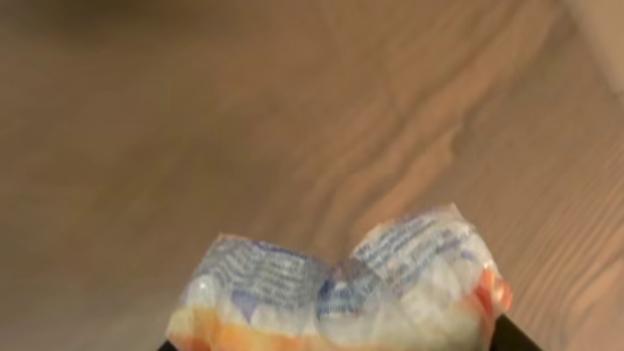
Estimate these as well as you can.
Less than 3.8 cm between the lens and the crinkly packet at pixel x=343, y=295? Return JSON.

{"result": false}

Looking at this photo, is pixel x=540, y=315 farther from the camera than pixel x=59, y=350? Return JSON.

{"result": true}

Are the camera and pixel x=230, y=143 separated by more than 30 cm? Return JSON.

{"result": false}

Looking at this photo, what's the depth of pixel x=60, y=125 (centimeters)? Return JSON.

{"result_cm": 22.4}

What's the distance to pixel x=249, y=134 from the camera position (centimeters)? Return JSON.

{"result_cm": 25.9}

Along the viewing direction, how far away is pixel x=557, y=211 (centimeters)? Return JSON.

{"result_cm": 34.9}

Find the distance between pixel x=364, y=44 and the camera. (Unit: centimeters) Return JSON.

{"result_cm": 28.8}

